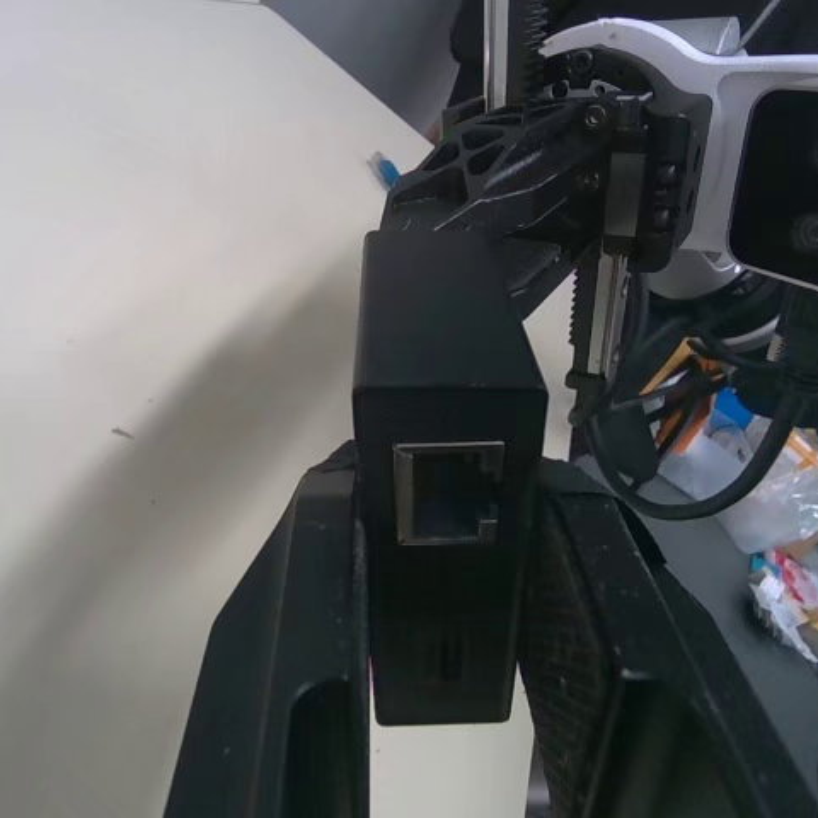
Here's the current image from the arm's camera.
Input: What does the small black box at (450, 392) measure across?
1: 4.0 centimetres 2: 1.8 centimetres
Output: 2
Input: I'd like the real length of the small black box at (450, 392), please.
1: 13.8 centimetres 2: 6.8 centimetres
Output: 2
